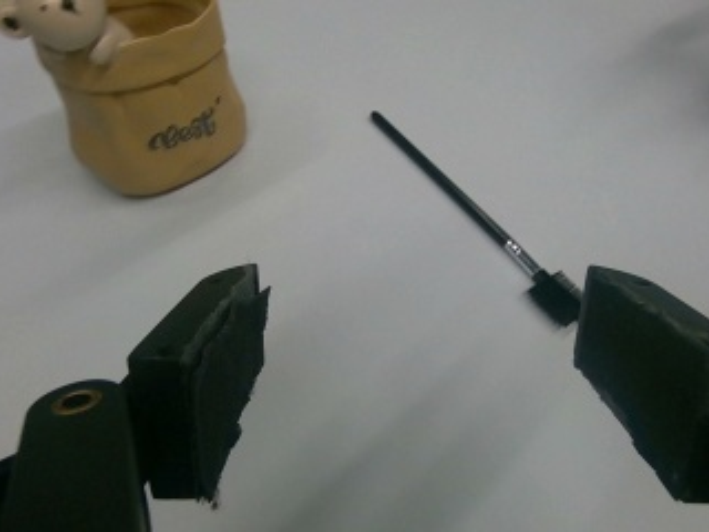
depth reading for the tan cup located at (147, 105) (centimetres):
20.6
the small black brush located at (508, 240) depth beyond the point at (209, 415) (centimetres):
15.8
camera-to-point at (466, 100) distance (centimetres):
29.9
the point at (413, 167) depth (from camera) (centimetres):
26.2
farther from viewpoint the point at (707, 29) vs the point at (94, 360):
point at (707, 29)
